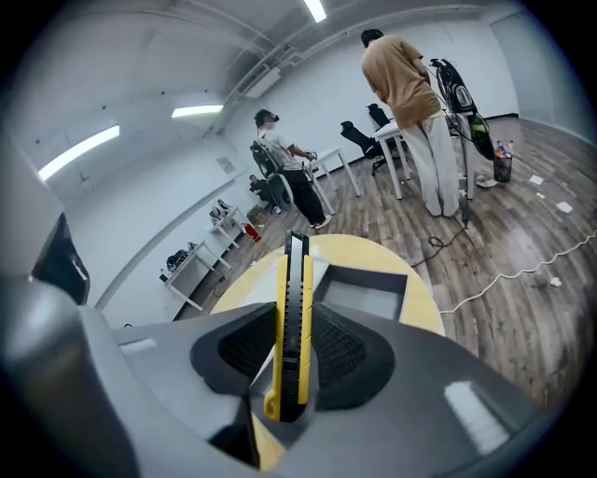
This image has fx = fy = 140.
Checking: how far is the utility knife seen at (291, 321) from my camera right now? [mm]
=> 100 millimetres.
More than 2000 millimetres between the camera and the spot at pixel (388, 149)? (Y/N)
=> N.
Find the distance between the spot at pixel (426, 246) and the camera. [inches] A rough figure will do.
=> 31 inches.
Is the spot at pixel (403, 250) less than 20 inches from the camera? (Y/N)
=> N.
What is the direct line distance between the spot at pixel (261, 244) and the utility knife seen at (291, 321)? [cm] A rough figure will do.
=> 236 centimetres.
